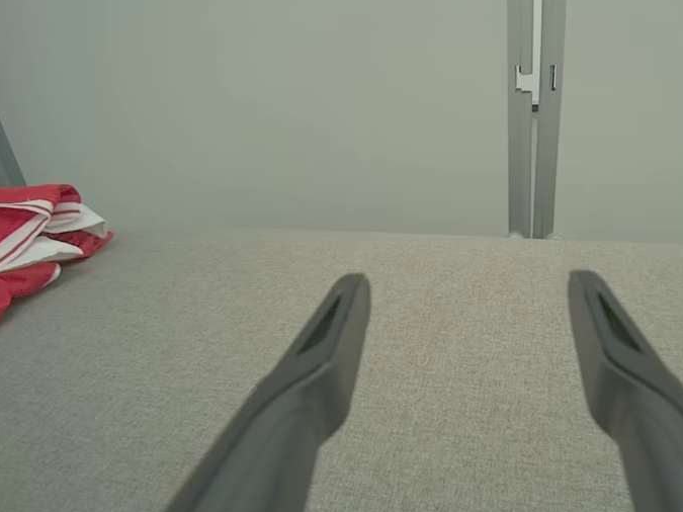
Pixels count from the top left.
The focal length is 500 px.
Find the distance between the spot at pixel (x=26, y=258) and the camera.
Roughly 20.6in

Is the separation between the spot at pixel (x=449, y=121) and the camera under 62in? (Y/N)
Y

Estimate the true distance between the spot at pixel (x=121, y=273) and the spot at pixel (x=198, y=236).
Roughly 3.8in

Which is closest to the camera between the spot at pixel (x=121, y=273) and the spot at pixel (x=145, y=432)?
The spot at pixel (x=145, y=432)

Give me the range from the camera to the spot at pixel (x=198, y=236).
Roughly 23.6in

What's the camera's distance to the spot at pixel (x=405, y=17)?
Roughly 27.7in

